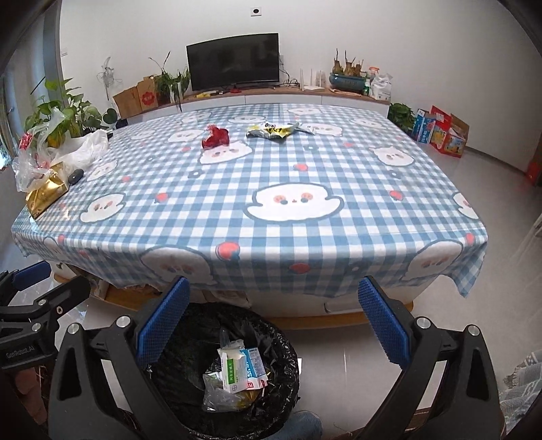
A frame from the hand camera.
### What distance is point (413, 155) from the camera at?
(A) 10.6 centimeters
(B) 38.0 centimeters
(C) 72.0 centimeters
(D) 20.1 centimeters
(B) 38.0 centimeters

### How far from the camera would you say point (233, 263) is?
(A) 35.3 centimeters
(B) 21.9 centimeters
(B) 21.9 centimeters

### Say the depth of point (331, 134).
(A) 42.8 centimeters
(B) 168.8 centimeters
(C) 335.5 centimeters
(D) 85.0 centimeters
(A) 42.8 centimeters

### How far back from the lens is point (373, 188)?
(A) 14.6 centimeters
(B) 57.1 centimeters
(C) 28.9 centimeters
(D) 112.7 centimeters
(C) 28.9 centimeters

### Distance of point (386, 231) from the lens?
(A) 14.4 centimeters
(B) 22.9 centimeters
(B) 22.9 centimeters

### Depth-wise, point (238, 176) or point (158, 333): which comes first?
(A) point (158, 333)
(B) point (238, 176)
(A) point (158, 333)

